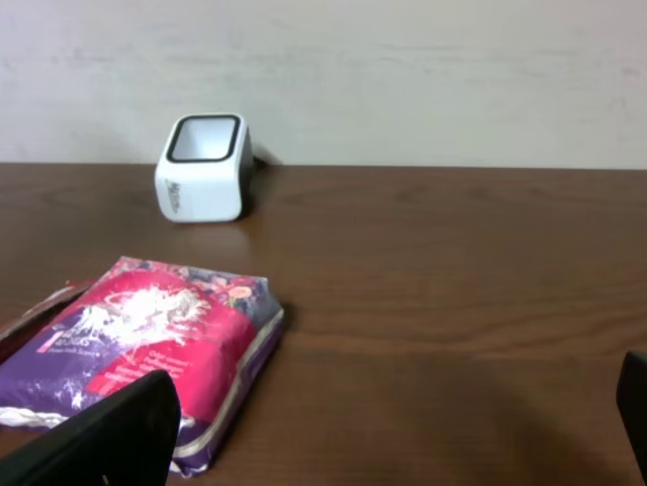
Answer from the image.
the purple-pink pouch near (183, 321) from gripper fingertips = 20.6 centimetres
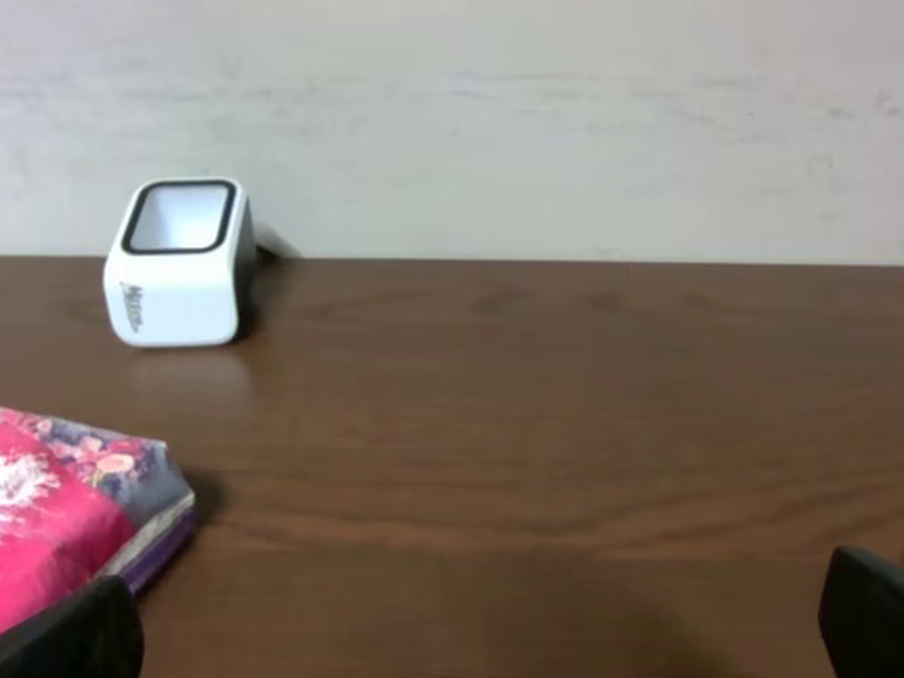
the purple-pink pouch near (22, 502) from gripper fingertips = 23.8 centimetres
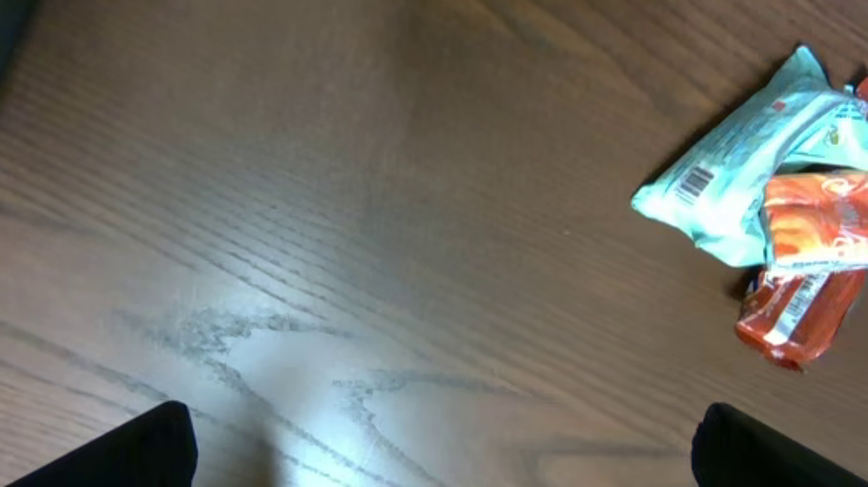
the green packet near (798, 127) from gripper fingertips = 25.9 centimetres
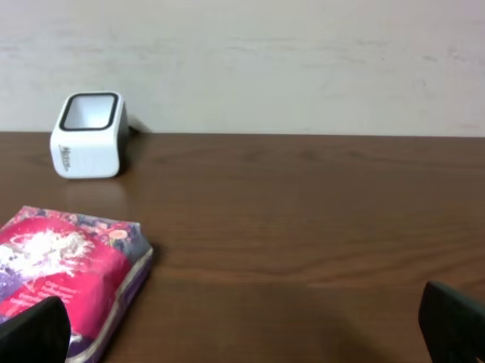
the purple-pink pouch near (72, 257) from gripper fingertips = 20.6 centimetres
